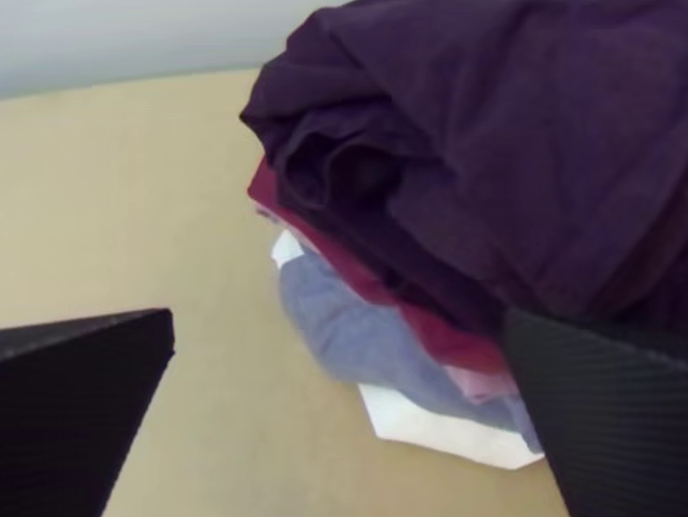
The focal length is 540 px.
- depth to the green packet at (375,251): Not visible
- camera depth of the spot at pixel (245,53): 62.2 centimeters
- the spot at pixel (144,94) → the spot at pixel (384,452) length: 47.7 centimeters
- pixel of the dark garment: (546,142)
